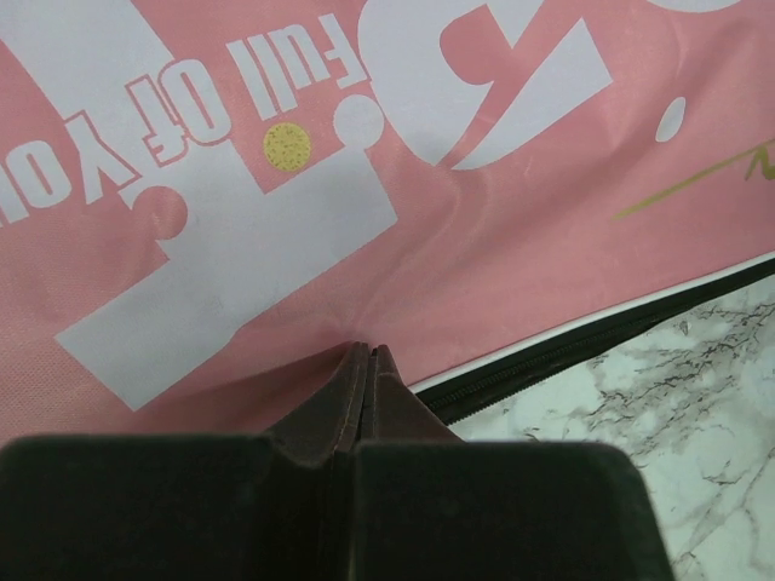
Sideways move to line up with the pink fabric at [434, 259], please. -> 0.8 in right.
How big is the sideways gap from the hand to the black edging at [480, 387], and which way? -> 1.5 in right.
How far forward is the pink fabric at [434, 259], measured from the fingertips along where the gripper points? -> 1.2 in.
